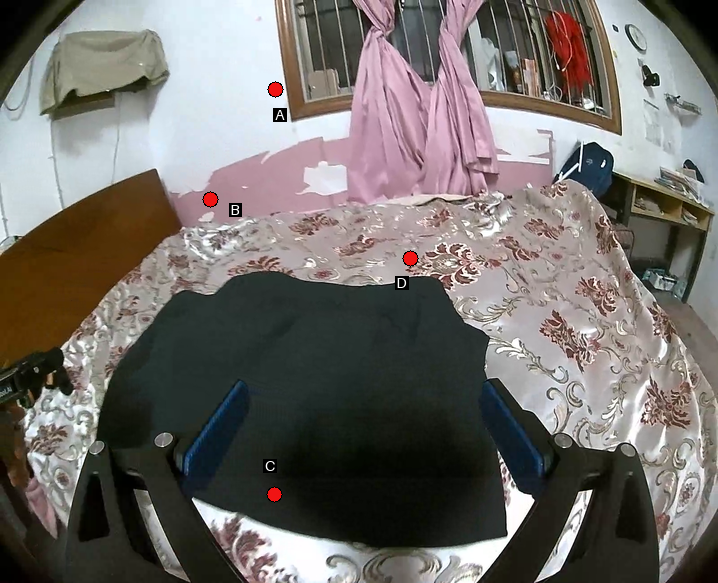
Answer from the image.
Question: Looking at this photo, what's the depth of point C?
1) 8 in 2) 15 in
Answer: 1

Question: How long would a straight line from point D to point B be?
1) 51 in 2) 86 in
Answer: 1

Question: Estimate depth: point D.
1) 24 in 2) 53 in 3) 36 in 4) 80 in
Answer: 1

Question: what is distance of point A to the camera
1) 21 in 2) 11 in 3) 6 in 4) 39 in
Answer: 4

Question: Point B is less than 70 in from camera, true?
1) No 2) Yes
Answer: 2

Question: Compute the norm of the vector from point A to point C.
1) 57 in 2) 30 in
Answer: 1

